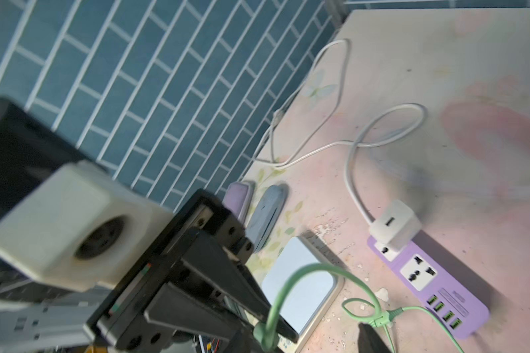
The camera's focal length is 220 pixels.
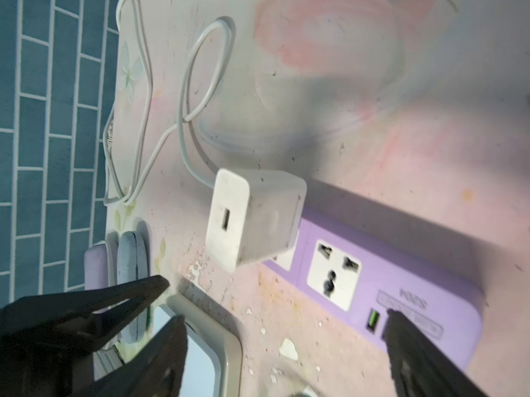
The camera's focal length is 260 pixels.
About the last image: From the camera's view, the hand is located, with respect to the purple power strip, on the left.
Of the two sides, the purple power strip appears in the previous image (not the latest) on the right.
